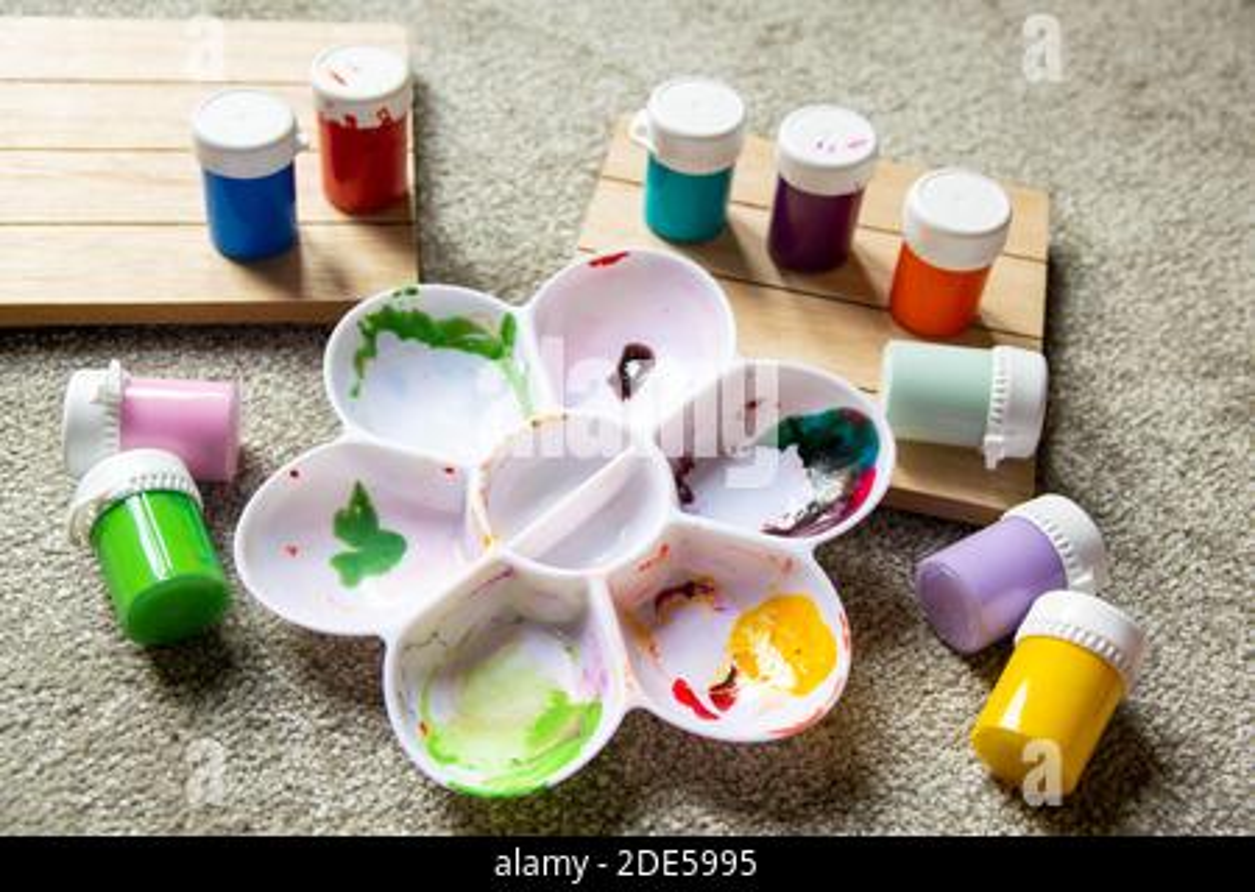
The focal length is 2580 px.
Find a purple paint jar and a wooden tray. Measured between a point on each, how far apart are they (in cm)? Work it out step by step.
Purple paint jar: at (1010, 570), depth ≈ 66.2 cm
Wooden tray: at (849, 302), depth ≈ 74.4 cm
Offset across the image ≈ 8.1 cm
Depth offset = 74.4 - 66.2 = 8.2 cm
Straight-line distance = √(offset across the image² + depth offset²) = √(8.1² + 8.2²) = 11.5 cm
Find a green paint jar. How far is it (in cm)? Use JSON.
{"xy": [151, 544], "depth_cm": 64.2}
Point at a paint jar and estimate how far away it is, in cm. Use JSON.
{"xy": [1058, 687], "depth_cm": 63.4}
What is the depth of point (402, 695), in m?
0.639
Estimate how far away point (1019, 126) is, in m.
0.830
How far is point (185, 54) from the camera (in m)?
0.799
